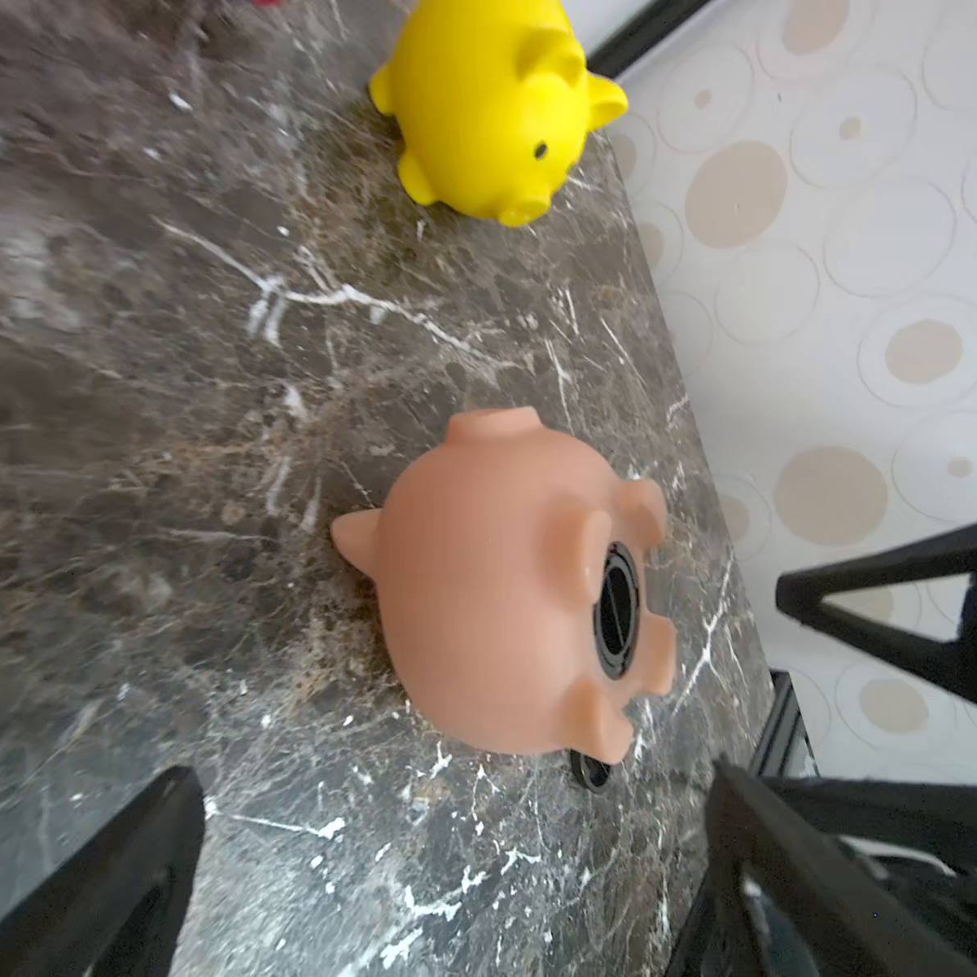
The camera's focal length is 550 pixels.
<question>Sweeping your gaze down the frame from its upper edge, which would you notice first, the yellow piggy bank near (x=493, y=96) or the peach piggy bank near (x=510, y=537)?</question>
<answer>The yellow piggy bank</answer>
<question>If the yellow piggy bank near (x=493, y=96) and the peach piggy bank near (x=510, y=537) were slid sideways until both sat on one line of sight from the camera, which would be hidden behind the other, the yellow piggy bank near (x=493, y=96) or the peach piggy bank near (x=510, y=537)?</question>
<answer>The yellow piggy bank</answer>
